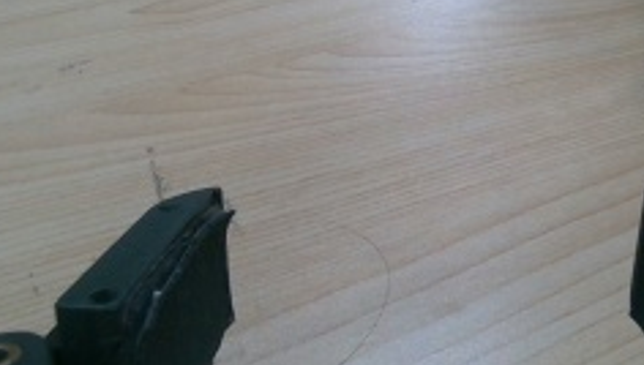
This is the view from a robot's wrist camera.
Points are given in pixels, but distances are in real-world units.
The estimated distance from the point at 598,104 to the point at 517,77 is 3.5 cm.
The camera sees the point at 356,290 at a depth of 18.7 cm.
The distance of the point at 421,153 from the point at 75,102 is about 13.4 cm.
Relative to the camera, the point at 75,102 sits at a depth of 23.5 cm.
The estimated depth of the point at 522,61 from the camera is 25.1 cm.
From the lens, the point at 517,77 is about 24.5 cm away.
